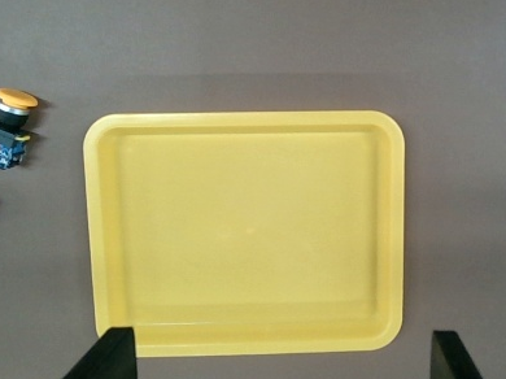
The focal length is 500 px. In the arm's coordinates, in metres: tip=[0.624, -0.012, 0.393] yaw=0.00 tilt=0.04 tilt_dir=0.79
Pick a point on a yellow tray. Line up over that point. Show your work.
Yellow tray: at (245, 230)
Going straight down, the gripper lands at: (298, 184)
Error right in the image ≈ -0.059 m
Error up in the image ≈ -0.050 m
Image right, in the arm's axes = (cos(yaw), sin(yaw)) = (cos(0.00), sin(0.00)) = (1.000, 0.000)
Image up, in the arm's axes = (-sin(yaw), cos(yaw)) = (0.000, 1.000)
Move = error right × image right + error up × image up = -0.059 × (1.000, 0.000) + (-0.050) × (0.000, 1.000) = (-0.059, -0.050) m
Goal = tip + move = (0.624, -0.012) + (-0.059, -0.050) = (0.565, -0.062) m
Distance to move = √((-0.059)² + (-0.050)²) = 0.077 m
Already lined up (within 0.02 m)? 0.077 ≥ 0.02, so no
